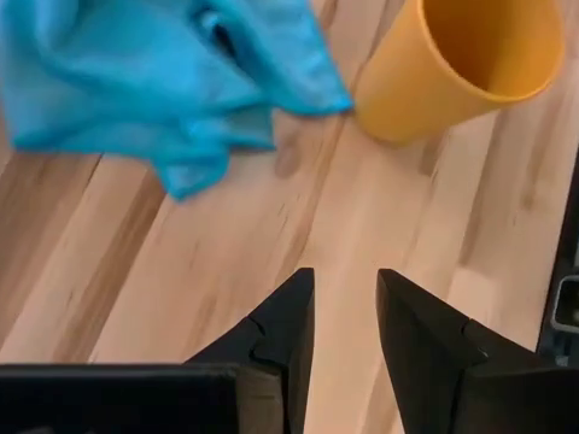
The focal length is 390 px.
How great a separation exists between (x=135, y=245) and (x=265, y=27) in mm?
169

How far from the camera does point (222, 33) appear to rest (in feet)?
0.850

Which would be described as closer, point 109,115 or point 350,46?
point 109,115

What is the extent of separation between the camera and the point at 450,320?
2.83 inches

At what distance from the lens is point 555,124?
36.0 centimetres

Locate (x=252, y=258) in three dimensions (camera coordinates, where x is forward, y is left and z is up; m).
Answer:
(0.270, 0.025, -0.028)

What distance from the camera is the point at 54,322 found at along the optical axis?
0.775 ft

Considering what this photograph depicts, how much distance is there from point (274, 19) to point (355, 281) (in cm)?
20.2

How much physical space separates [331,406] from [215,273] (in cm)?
12.3

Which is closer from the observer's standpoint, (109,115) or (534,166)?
(109,115)

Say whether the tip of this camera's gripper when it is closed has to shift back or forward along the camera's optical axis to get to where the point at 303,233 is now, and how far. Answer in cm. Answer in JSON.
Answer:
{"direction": "forward", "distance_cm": 17.3}

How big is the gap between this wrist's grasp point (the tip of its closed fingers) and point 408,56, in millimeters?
164

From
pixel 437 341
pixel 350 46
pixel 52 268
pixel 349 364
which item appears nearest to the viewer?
pixel 437 341

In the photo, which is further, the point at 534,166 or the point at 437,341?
the point at 534,166

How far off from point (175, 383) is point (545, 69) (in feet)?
0.843

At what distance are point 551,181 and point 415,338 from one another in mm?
355

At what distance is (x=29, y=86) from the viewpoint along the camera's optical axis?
22.5 centimetres

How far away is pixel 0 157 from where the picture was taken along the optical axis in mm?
241

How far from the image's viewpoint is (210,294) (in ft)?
0.852

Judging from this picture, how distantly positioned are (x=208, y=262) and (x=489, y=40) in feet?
0.779

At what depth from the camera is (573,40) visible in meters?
0.382

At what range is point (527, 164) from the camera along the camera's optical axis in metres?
0.343

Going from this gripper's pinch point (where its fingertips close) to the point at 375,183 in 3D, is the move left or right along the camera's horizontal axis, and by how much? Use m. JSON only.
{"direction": "right", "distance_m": 0.050}

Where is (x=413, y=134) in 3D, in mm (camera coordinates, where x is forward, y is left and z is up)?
(278, -90, 60)

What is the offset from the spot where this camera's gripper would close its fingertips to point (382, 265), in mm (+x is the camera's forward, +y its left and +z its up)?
(185, -54, -17)

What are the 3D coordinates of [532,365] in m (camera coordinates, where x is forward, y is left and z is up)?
(0.056, -0.037, -0.022)

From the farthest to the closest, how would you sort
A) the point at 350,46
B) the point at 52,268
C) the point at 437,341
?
the point at 350,46 → the point at 52,268 → the point at 437,341
